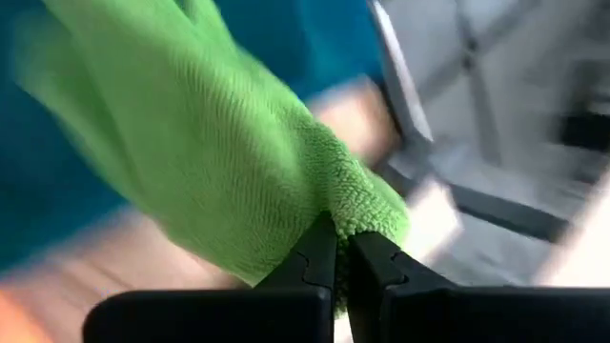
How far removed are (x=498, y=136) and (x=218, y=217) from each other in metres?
2.546

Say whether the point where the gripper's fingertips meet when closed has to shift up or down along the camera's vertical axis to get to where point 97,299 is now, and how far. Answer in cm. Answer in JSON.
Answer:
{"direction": "down", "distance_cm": 7.5}

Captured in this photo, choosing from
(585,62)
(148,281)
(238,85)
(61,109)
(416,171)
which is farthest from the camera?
(585,62)

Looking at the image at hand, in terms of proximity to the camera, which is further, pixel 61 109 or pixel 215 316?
pixel 61 109

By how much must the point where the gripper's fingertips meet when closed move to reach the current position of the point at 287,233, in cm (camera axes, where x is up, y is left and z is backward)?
(-0.5, 1.9, -1.1)

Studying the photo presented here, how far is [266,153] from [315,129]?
0.021 m

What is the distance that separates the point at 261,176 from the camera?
12.4 cm

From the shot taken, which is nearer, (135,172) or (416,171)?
(135,172)

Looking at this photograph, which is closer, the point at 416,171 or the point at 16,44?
the point at 16,44

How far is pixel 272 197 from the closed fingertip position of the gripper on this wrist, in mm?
30

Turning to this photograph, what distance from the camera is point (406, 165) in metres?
0.349

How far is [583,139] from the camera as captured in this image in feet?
8.166

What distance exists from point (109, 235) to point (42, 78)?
4.41 inches

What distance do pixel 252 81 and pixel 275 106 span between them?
17 mm

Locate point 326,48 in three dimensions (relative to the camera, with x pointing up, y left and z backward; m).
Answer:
(0.089, -0.012, -0.222)

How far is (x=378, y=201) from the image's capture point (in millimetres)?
97

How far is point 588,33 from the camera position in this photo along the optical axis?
98.28 inches

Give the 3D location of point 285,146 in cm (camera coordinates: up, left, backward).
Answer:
(1.1, 1.0, -12.4)

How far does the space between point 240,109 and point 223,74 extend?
1.9 centimetres

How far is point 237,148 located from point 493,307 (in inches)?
4.24

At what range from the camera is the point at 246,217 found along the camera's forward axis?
0.130 meters

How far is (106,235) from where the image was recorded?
217mm

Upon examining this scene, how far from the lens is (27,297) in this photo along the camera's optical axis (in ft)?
0.664

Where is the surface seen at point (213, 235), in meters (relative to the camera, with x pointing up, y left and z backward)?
(-0.028, 0.044, -0.140)

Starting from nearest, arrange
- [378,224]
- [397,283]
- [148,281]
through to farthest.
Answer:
[397,283], [378,224], [148,281]

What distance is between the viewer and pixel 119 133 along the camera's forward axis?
0.495ft

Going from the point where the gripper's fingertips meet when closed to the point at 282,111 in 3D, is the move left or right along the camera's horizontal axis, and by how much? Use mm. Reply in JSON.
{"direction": "left", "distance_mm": 22}
